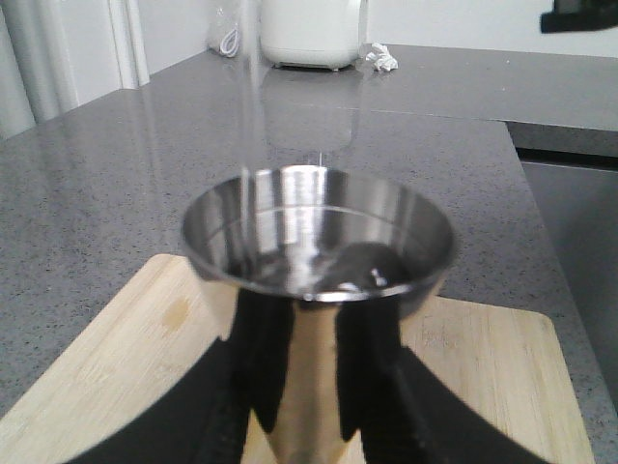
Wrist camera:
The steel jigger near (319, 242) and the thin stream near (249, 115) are 62.1 cm apart.
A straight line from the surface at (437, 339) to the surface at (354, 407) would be 21.1 cm long.
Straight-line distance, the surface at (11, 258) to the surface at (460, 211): 39.2 cm.
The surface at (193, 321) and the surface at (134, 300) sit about 4.6 cm from each other.
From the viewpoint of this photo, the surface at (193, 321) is 29.3 cm away.
